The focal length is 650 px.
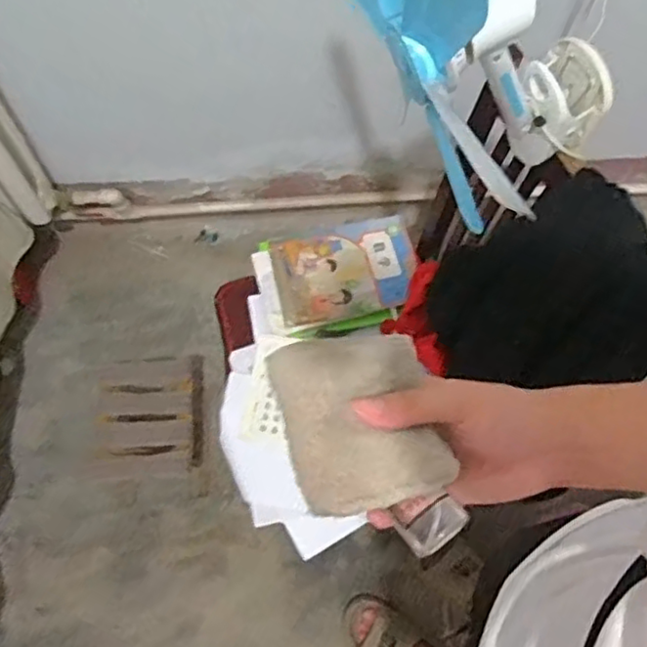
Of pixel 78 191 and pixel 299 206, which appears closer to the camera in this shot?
pixel 78 191

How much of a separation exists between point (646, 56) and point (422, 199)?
562 millimetres

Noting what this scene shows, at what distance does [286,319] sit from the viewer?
112.3 centimetres

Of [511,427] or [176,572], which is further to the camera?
[176,572]

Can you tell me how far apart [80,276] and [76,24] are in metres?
0.612

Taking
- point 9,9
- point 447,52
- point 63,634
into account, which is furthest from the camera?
point 63,634

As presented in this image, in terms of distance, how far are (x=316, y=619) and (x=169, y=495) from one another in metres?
0.406

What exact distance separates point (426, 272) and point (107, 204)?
2.442 feet

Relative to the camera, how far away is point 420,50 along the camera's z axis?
0.586 meters

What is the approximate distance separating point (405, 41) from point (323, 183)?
97.4 centimetres

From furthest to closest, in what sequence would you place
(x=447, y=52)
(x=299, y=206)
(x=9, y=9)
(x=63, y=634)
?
(x=299, y=206)
(x=63, y=634)
(x=9, y=9)
(x=447, y=52)

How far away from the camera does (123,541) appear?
4.532 ft

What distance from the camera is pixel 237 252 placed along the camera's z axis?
165.5cm

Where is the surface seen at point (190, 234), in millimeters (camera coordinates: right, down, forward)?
(-338, -226, 1646)

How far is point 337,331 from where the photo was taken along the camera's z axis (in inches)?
44.61

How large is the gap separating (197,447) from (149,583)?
0.300 metres

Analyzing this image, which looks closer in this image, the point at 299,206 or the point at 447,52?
the point at 447,52

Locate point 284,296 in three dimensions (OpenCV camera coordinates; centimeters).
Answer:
(-6.7, -4.7, 113.3)

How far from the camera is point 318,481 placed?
0.327 meters

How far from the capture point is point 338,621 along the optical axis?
1350 millimetres

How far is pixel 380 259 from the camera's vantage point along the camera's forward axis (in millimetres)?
1172

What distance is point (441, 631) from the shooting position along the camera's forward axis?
4.164 feet

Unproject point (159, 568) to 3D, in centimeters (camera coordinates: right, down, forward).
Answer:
(-34.7, 51.8, 137.6)
